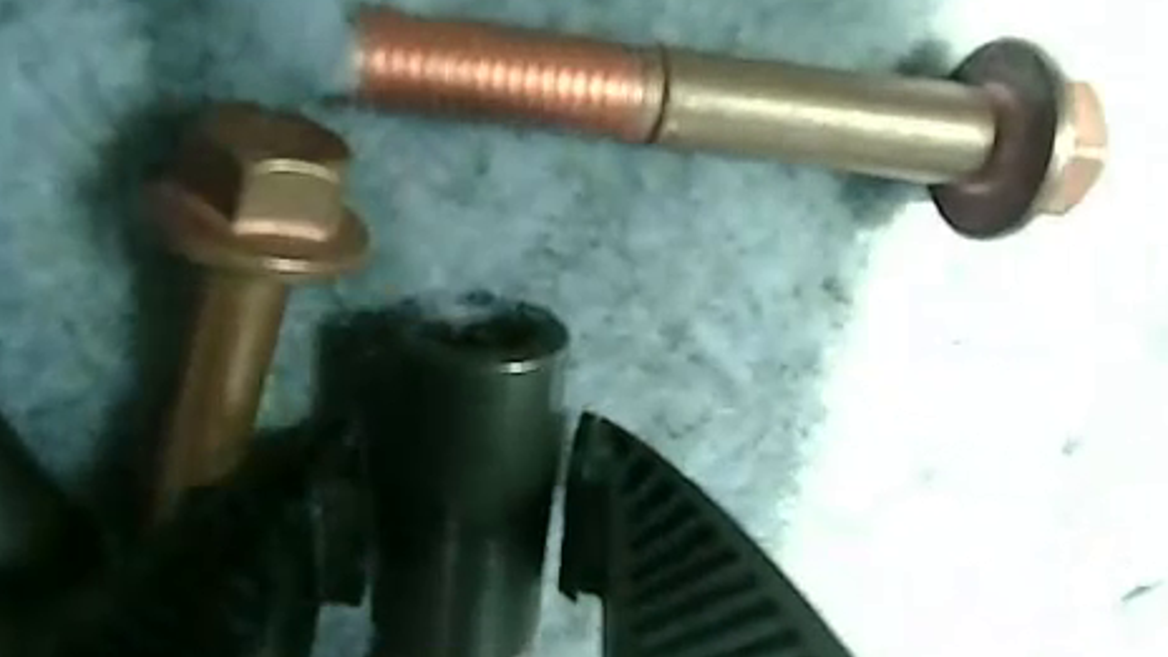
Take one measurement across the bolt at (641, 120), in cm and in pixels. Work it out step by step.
Physical size ≈ 7.0 cm
Edges: (381, 107), (1102, 145)
Size in the image = √((1102 - 381)² + (145 - 107)²) = 722 px
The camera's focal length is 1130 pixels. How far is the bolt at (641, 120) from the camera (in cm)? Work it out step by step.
Depth = focal length × physical size / size in the image = 1130 × 7.0 / 722 = 11.0 cm
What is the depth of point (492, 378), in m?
0.102
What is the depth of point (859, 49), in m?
0.118
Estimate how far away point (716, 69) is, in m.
0.106
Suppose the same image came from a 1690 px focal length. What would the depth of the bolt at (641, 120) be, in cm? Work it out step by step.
Depth = focal length × physical size / size in the image = 1690 × 7.0 / 722 = 16.4 cm
